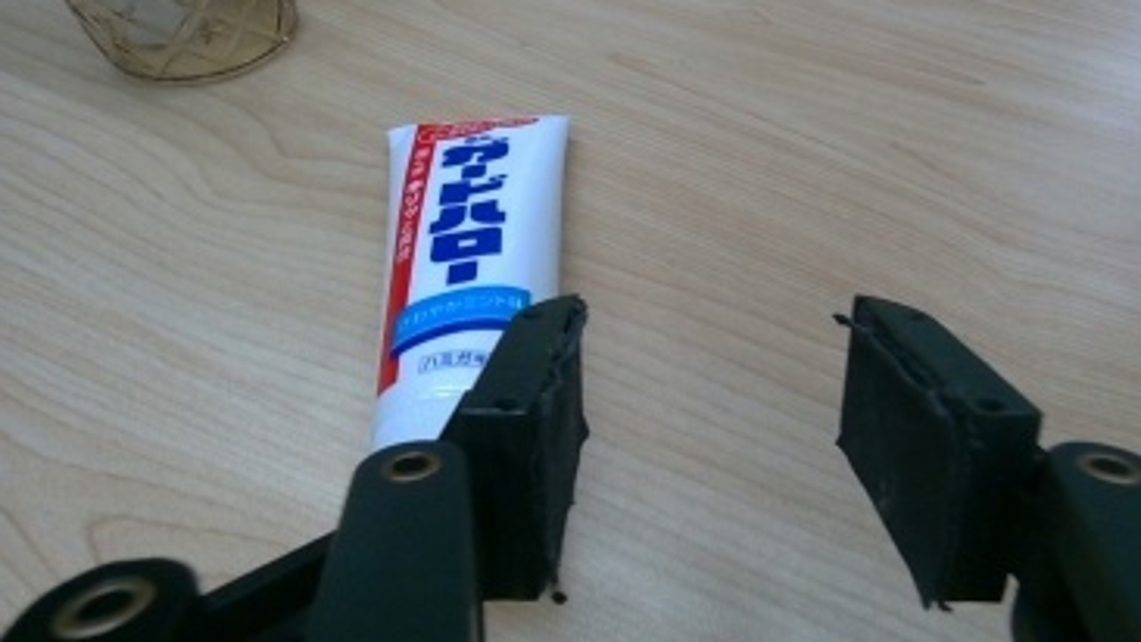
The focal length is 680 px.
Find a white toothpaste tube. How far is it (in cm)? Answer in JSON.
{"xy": [475, 169], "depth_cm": 19.6}
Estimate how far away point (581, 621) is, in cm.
14.6
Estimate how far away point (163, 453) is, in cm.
16.4
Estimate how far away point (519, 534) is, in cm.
7.6
